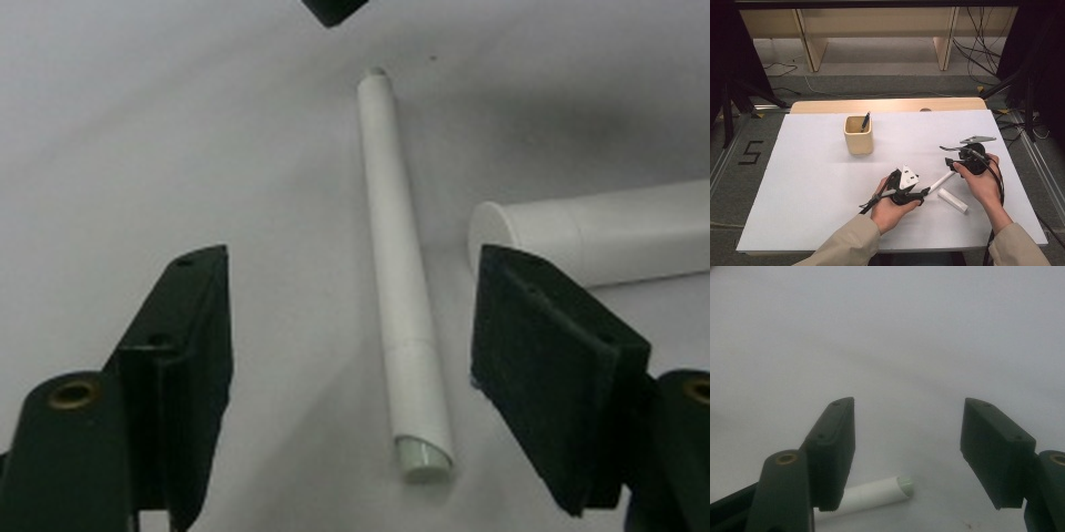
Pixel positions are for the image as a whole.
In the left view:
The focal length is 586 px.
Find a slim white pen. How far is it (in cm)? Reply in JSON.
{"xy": [397, 278], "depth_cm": 15.6}
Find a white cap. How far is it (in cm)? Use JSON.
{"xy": [650, 225], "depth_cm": 14.6}
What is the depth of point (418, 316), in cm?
14.7
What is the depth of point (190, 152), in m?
0.21
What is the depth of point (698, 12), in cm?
26.1
